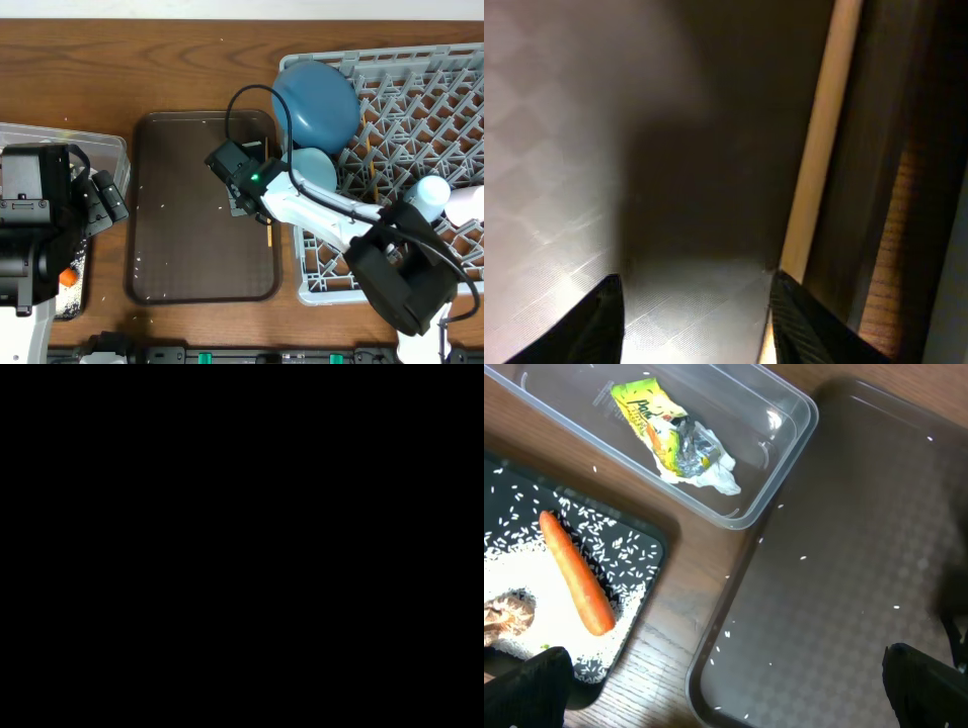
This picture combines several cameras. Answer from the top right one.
How far off is the brown serving tray near [498, 152] from the hand's fingertips? Roughly is fine.
-> 3 inches
